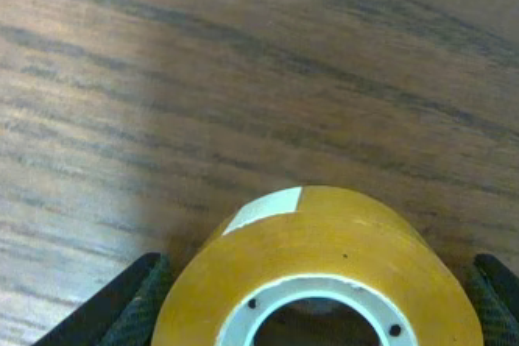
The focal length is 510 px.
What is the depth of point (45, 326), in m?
0.100
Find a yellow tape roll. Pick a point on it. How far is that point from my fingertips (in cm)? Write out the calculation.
Where the fingertips would meet: pixel (308, 283), depth ≈ 9.5 cm
Yellow tape roll: pixel (315, 242), depth ≈ 7.6 cm
Ahead = object depth − fingertip depth = 7.6 − 9.5 = -1.9 cm
Right of the fingertips ≈ 0.1 cm
Down from the fingertips ≈ -1.3 cm
Straight-line distance = √(ahead² + right² + down²) = √((-1.9)² + 0.1² + (-1.3)²) = 2.3 cm
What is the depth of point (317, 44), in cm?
9.7
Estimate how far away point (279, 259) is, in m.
0.076
